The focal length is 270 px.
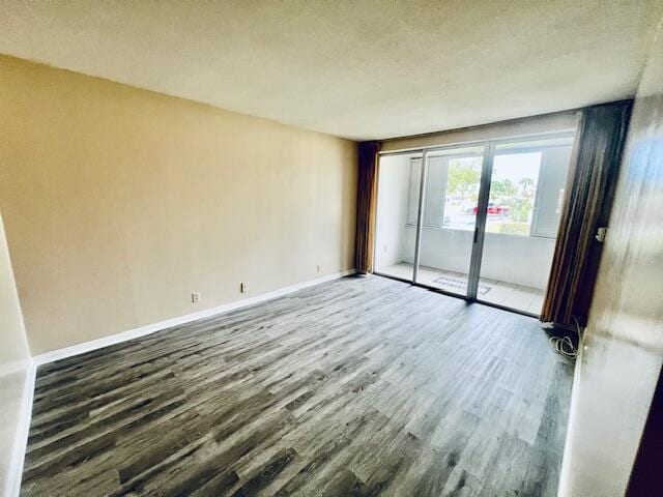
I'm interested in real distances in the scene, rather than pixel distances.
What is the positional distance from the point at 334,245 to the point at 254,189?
1.90 metres

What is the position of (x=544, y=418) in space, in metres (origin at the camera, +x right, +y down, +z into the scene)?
(1.51, 1.21, 1.94)

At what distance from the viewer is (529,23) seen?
1.57 meters

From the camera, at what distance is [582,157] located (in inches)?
116

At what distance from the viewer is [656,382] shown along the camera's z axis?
0.33 m

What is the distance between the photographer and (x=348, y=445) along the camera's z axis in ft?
5.56

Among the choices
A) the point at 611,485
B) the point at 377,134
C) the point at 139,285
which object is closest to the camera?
the point at 611,485

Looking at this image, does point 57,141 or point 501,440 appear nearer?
point 501,440

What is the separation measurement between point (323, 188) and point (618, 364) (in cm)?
431

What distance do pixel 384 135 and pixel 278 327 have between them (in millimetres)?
3422

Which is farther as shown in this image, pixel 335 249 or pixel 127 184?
pixel 335 249

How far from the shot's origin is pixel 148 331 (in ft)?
9.80

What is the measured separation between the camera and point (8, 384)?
1757 millimetres

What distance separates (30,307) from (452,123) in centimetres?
492

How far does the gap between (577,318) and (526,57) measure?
9.33ft

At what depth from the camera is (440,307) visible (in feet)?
12.6

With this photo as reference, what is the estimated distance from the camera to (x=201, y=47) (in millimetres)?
1915

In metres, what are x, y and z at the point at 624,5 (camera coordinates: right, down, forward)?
(1.51, -1.25, 1.41)

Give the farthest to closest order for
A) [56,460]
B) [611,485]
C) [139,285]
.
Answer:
[139,285] → [56,460] → [611,485]

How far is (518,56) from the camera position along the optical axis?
1938mm

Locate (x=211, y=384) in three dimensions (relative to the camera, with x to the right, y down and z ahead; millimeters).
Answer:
(-972, 1107, 2223)

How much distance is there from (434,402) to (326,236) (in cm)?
327
